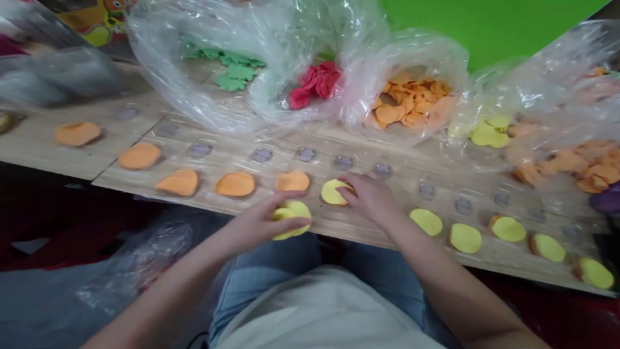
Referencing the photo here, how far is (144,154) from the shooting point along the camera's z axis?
1.313 feet

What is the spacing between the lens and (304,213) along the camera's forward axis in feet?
1.08

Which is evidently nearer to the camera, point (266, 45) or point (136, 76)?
point (266, 45)

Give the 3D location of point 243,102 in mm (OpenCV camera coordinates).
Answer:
(-150, -222, 472)

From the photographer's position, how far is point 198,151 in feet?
1.39

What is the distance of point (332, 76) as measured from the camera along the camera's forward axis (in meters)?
0.46

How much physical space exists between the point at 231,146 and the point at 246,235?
24.2 centimetres

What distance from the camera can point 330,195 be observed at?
381mm

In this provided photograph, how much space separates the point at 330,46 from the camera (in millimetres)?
376

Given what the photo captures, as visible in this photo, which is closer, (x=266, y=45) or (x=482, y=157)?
(x=266, y=45)

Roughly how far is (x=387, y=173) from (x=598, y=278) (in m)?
0.48

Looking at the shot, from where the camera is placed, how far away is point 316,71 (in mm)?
443

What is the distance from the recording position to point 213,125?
0.40 metres

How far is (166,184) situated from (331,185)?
0.28m

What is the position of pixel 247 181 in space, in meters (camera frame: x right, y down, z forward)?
(-0.109, 0.015, 0.398)

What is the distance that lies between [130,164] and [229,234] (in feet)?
0.89

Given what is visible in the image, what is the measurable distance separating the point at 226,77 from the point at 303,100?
0.20 meters

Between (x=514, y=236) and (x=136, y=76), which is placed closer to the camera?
(x=514, y=236)

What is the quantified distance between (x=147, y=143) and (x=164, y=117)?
0.09 metres

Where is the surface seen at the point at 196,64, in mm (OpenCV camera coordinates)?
(-272, -356, 498)

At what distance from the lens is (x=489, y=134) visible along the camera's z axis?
468 mm
